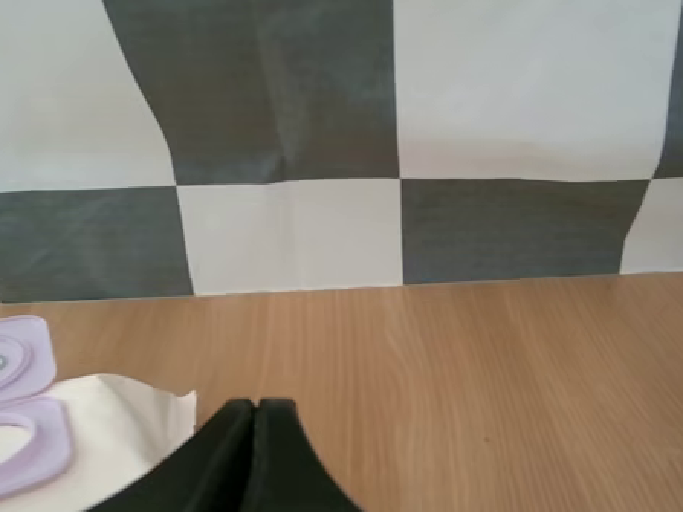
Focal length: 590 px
Which is nearer to us in this shot, the surface at x=159, y=303 or the surface at x=245, y=0?
Answer: surface at x=245, y=0
Please report the distance between the lens and the surface at x=375, y=181. Give it in centimeters. Number only.
Answer: 39.4
Going by depth from the camera, is the surface at x=474, y=304 the nearer one relative to the surface at x=40, y=19? Return a boolean.
Answer: False
How far away does the surface at x=278, y=314 sit from the point where this was shot in centimeters? Number only.
Answer: 41.1
Distance between the surface at x=375, y=181 and the surface at x=159, y=303 please
Give it in centimeters. Number only.
Answer: 18.1
Kindly provide the distance between the surface at x=474, y=304 and the surface at x=40, y=19. Give it in centimeters. Number only.
Answer: 31.9
Tell me the distance from the viewpoint to the surface at x=317, y=164. Give it in centimeters. Number only.
Answer: 38.7
